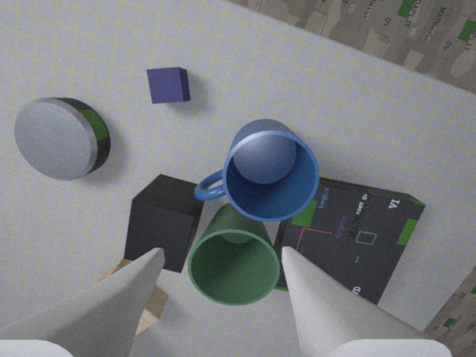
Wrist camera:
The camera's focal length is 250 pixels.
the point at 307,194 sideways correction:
6.2 cm to the right
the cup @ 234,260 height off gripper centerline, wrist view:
11.4 cm down
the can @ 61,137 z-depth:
24.6 cm
